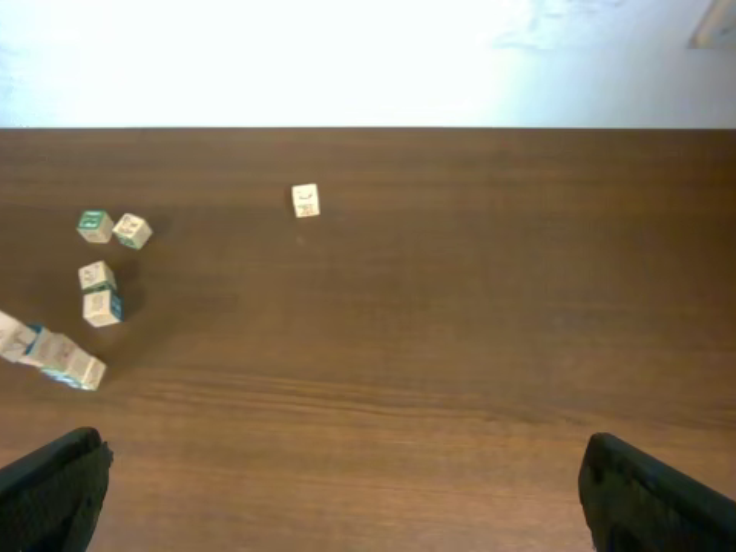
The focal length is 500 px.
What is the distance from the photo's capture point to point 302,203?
62.7 centimetres

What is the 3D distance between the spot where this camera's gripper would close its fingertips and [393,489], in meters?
0.43

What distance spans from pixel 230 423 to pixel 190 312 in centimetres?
14.7

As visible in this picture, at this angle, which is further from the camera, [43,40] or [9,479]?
[43,40]

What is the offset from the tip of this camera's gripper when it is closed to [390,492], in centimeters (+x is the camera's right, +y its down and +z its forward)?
(2.7, 17.6, 39.0)

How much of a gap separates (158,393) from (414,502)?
0.963ft

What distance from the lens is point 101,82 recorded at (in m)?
0.67

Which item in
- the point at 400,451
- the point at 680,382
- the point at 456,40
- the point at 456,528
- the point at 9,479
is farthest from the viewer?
the point at 456,40

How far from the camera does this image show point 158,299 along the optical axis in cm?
59.1

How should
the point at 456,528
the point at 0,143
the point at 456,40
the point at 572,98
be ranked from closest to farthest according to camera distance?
1. the point at 456,528
2. the point at 456,40
3. the point at 572,98
4. the point at 0,143

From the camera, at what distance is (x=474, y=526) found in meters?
0.47

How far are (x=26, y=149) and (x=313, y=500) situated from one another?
0.67m

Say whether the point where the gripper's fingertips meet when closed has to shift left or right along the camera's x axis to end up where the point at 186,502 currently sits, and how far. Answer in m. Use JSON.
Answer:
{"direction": "left", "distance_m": 0.174}

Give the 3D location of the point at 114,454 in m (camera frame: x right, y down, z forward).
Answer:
(-0.264, 0.186, 0.501)

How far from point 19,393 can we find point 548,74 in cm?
74.3

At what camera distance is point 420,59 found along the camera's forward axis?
63.1 cm

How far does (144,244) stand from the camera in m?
0.63

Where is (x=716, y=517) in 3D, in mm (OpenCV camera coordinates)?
(45, 31, 66)

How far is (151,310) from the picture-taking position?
1.917 ft

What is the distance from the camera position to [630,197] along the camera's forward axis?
66.4 centimetres

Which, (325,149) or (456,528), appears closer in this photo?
(456,528)

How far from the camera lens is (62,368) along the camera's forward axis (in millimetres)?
478

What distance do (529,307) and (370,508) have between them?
0.28 metres

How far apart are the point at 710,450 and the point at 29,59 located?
92.4 centimetres

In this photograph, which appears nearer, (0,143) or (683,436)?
(683,436)

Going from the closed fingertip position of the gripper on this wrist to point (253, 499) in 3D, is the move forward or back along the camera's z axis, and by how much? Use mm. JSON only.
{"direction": "forward", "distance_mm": 386}

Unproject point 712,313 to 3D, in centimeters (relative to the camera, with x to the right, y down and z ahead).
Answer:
(38.7, 4.2, 57.9)
